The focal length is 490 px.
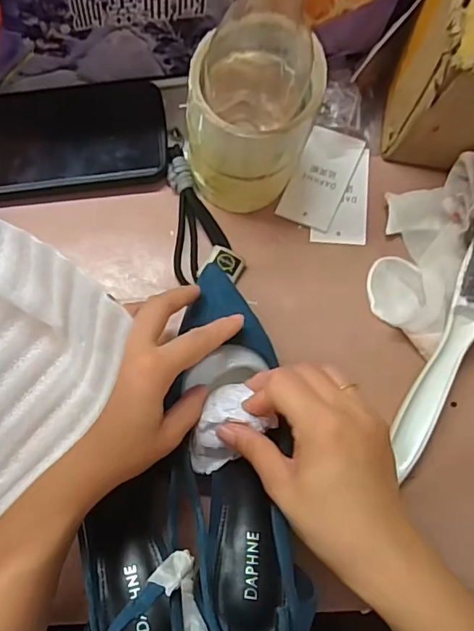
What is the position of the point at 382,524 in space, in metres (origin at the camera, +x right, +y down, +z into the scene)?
(0.070, 0.108, 0.245)

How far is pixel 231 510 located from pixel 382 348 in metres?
0.172

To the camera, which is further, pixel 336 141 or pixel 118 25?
pixel 336 141

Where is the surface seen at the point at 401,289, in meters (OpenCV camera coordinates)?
(0.115, -0.010, 0.404)

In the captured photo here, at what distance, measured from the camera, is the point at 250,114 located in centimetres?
41.1

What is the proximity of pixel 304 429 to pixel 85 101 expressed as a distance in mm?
323

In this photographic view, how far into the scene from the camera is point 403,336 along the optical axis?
393 millimetres

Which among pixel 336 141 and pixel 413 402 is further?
pixel 336 141

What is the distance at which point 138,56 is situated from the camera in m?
0.413

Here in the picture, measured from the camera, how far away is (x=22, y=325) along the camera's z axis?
208 millimetres

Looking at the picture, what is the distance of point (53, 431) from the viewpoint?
206mm

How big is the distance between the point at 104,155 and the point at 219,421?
0.236 meters

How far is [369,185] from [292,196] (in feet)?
0.201

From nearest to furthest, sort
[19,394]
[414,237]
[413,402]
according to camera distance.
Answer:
1. [19,394]
2. [413,402]
3. [414,237]

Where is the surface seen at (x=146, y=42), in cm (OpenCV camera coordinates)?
(-7.4, -19.1, 40.2)

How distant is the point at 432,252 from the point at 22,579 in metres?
0.367

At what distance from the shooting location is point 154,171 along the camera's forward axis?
0.412 metres

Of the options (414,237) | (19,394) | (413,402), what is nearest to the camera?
(19,394)

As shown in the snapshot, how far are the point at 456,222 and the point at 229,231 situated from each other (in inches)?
6.56

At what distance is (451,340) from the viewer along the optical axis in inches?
14.86

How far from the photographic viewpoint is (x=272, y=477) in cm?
27.0

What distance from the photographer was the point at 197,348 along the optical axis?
0.948 ft
